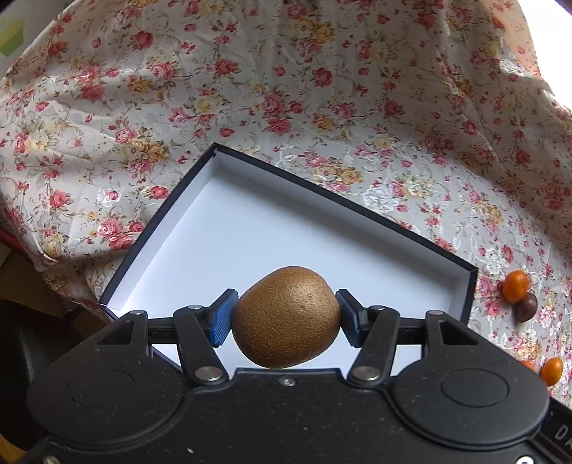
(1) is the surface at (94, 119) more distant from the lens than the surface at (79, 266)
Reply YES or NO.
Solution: NO
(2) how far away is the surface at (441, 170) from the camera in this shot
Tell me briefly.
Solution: I'd estimate 12.8 inches.
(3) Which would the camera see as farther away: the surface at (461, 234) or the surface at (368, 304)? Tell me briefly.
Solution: The surface at (461, 234) is more distant.
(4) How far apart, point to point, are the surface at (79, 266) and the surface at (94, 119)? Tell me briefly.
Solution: That's roughly 7.2 inches.
